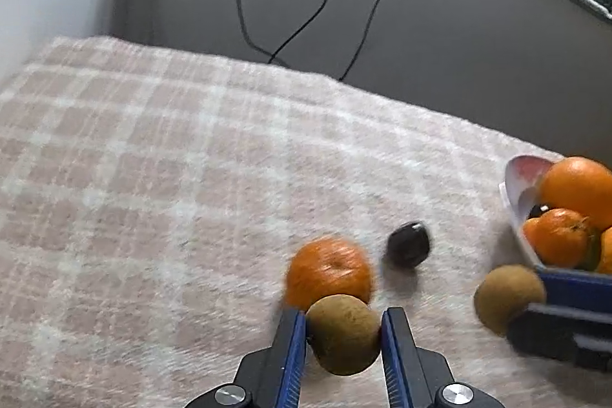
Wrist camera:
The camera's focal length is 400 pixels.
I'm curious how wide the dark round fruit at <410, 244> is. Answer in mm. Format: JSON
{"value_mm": 25}
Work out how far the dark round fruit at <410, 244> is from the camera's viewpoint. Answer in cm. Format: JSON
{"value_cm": 20.4}
